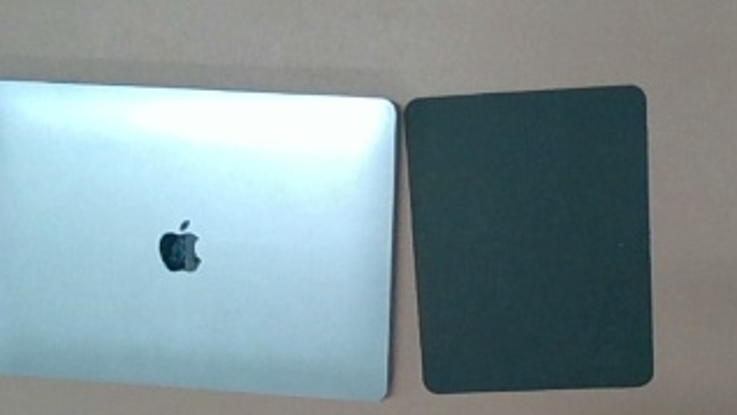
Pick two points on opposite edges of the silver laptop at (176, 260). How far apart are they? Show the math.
Actual size: about 20.9 cm
Opposite edges: (171, 383), (185, 89)
Size in pixels = sqrt((185 - 171)^2 + (383 - 89)^2) = 294 px
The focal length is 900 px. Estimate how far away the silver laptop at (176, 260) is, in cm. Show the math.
Distance from the camera = focal length * actual size / size in pixels = 900 * 20.9 / 294 = 64.0 cm
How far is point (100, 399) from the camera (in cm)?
66.5
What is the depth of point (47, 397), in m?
0.667
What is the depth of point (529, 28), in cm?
60.0
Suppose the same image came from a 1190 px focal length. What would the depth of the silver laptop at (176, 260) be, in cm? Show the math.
Distance from the camera = focal length * actual size / size in pixels = 1190 * 20.9 / 294 = 84.6 cm
